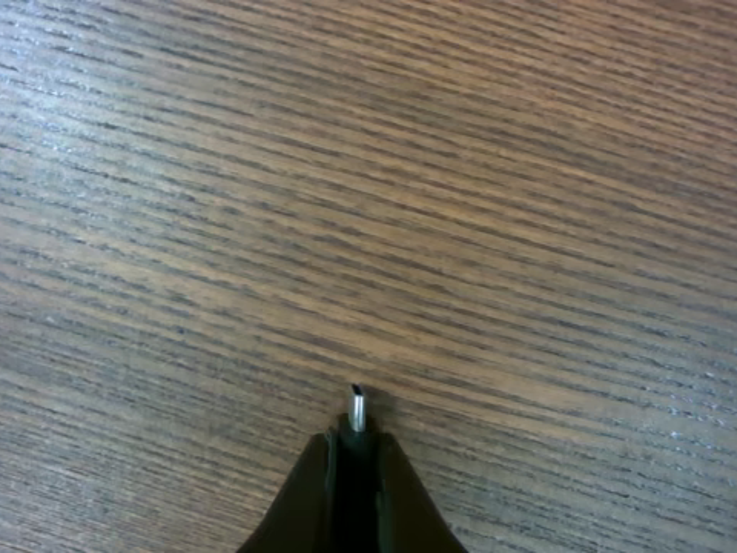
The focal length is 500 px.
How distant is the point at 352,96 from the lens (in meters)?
0.095

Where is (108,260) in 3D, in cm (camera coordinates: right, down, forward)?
(-5.1, -0.3, 9.6)

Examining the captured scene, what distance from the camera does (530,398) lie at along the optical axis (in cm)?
9.8

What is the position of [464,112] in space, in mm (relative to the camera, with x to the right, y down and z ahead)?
(18, -31, 96)

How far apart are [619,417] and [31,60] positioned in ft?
0.441

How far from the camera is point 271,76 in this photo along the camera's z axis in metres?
0.095

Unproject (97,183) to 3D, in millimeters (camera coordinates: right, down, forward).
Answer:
(-53, -18, 96)

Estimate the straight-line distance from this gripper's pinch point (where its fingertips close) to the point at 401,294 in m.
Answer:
0.032

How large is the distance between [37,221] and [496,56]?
9.5 cm

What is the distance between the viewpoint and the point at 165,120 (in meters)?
0.095

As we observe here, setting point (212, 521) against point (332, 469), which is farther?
point (212, 521)

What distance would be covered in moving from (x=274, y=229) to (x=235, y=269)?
11mm

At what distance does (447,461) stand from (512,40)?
83 mm

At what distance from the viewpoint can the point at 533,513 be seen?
10.0 cm

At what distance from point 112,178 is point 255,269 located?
33 mm

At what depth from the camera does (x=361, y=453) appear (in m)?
0.095

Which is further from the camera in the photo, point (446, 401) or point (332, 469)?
point (446, 401)

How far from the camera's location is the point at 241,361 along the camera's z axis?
0.320 feet

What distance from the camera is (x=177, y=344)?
0.320ft

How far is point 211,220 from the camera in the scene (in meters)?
0.096

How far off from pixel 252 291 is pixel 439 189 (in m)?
0.041

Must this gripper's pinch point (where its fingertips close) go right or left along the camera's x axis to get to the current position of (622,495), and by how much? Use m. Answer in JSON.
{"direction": "right", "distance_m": 0.053}

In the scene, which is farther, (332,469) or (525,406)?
(525,406)

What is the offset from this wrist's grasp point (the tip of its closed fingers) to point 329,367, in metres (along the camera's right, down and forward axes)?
(-0.005, -0.017, 0.003)
